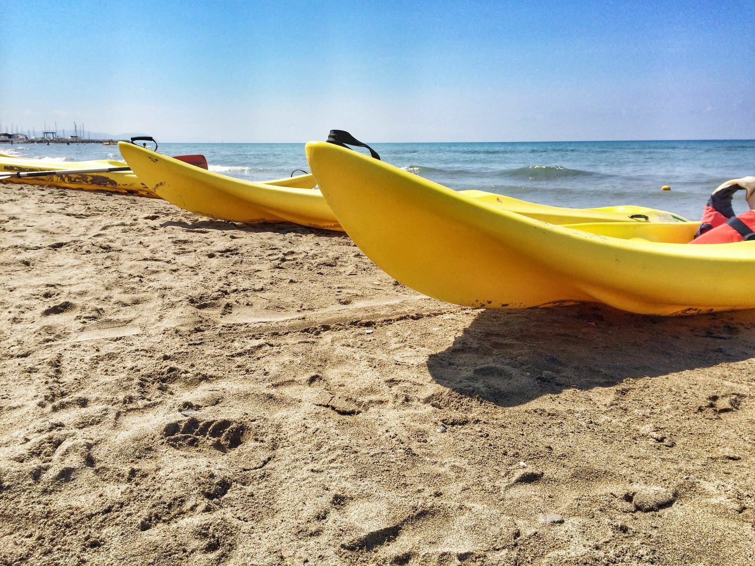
Depth to the kayak hull located at column 230, row 191, please. Tell me briefly.
3.43 meters from the camera.

